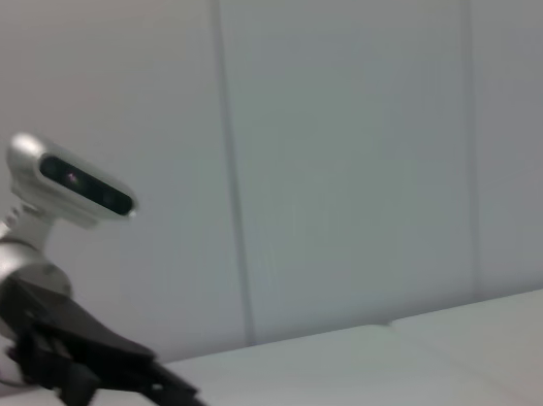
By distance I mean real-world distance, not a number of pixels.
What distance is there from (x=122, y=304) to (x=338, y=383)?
0.313 meters

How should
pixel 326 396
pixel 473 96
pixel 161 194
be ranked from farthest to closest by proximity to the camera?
1. pixel 473 96
2. pixel 161 194
3. pixel 326 396

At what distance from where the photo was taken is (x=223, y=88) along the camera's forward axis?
864 millimetres

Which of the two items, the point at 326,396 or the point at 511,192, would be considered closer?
the point at 326,396

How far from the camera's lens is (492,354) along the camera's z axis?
0.782 metres

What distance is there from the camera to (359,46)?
3.021 feet

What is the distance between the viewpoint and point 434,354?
79.5 cm

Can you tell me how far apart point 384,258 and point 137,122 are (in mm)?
424

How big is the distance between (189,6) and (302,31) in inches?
6.40

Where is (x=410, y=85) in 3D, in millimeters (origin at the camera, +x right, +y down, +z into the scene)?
(212, -181, 953)

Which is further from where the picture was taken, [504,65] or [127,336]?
[504,65]

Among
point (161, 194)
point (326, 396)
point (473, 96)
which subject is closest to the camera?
point (326, 396)

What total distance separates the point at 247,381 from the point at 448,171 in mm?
470

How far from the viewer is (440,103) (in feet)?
3.194

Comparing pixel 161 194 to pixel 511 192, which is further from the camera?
pixel 511 192

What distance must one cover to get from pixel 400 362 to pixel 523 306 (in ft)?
0.973

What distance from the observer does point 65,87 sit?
80.4 cm

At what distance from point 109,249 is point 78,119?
175mm

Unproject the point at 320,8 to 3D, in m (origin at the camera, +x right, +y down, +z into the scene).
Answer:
(0.070, -0.277, 0.896)

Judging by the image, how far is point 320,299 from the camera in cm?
94.0

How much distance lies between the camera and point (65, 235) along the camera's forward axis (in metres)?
0.822

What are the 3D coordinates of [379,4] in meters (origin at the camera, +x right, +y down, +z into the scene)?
(0.159, -0.292, 0.924)

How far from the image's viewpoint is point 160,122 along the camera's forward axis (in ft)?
2.765
